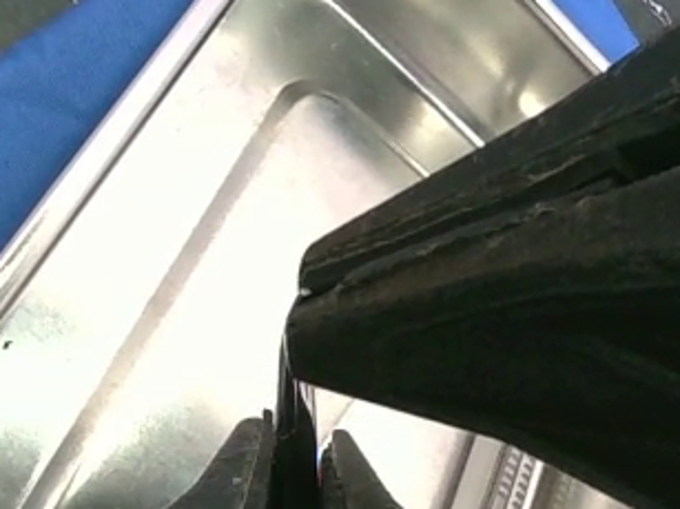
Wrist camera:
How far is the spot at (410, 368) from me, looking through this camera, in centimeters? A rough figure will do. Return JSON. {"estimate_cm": 10}
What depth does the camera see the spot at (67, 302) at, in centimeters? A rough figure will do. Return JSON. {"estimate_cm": 18}
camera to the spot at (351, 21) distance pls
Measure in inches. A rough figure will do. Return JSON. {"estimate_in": 10}
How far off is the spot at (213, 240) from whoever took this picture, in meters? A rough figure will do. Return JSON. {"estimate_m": 0.21}
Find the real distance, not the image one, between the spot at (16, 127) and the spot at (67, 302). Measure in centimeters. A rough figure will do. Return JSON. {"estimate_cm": 4}
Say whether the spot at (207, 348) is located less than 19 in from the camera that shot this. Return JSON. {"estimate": true}
